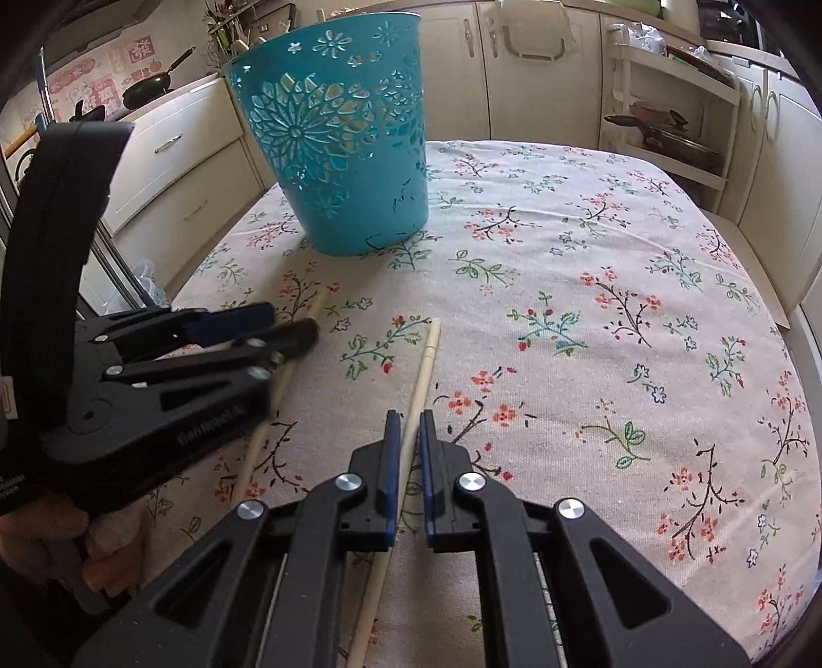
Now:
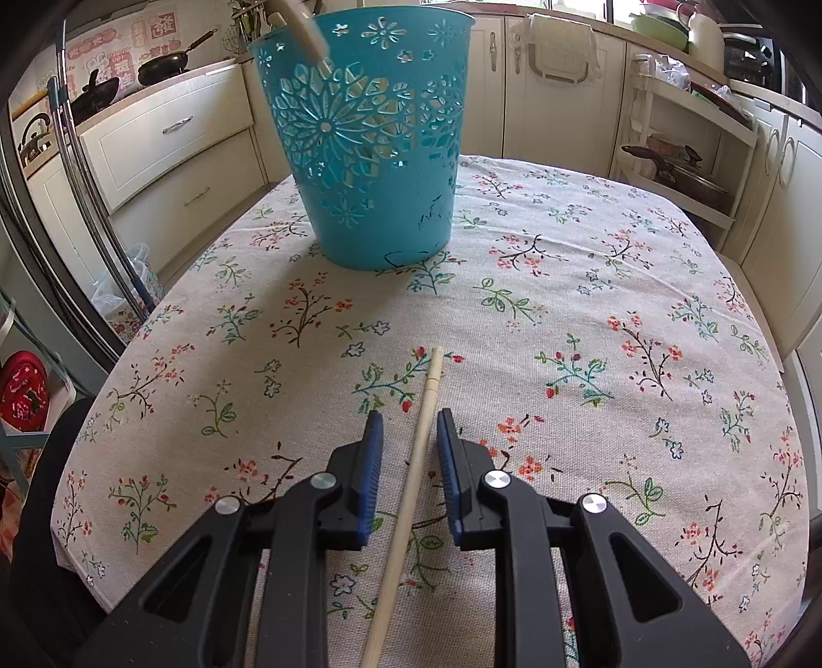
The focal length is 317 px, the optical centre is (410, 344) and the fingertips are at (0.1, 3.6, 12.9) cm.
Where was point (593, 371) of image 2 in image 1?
[566, 324]
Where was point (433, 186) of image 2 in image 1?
[402, 171]
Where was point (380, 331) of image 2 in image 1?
[364, 306]
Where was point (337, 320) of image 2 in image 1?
[326, 302]
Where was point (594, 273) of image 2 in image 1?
[567, 235]
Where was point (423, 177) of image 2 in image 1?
[390, 164]
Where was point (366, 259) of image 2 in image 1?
[349, 245]
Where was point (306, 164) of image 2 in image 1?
[285, 166]
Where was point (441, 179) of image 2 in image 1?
[408, 164]
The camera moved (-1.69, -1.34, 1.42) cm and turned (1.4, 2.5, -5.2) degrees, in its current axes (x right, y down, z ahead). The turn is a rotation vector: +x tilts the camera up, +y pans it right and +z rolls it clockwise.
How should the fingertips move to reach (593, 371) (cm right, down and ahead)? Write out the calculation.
Same point in image 1: (566, 324)
Lens distortion: too large to triangulate
Depth by eye ≈ 13.7 cm
Right of the camera ≈ 9.0 cm
Down from the camera ≈ 1.3 cm
Offset = (right, down, depth) - fingertips = (9.0, 1.3, 13.7) - (0.1, 3.6, 12.9) = (8.9, -2.3, 0.8) cm
Between the fingers? no
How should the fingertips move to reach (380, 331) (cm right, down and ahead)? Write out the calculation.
Same point in image 1: (364, 306)
Lens distortion: small
Corrected for the turn = (364, 306) rotated by (-1.4, -2.5, 5.2) degrees = (353, 309)
Disparity in x = 353 - 380 = -27 px
Pixels from centre = 353 - 410 = -57 px
Depth = (focal length · move right - pixels from centre · move ahead) / disparity = (317 · (-1.69) - (-57) · 1.42) / (-27) = (-535.73 - (-80.94)) / (-27) = -454.79 / (-27) = 16.8 cm
Right of the camera = (x - centre x) · depth / focal length = (380 - 410) · 16.8 / 317 = -1.6 cm
Down from the camera = (y - centre y) · depth / focal length = (331 - 344) · 16.8 / 317 = -0.7 cm
Offset = (right, down, depth) - fingertips = (-1.6, -0.7, 16.8) - (0.1, 3.6, 12.9) = (-1.7, -4.3, 3.9) cm
Between the fingers? no
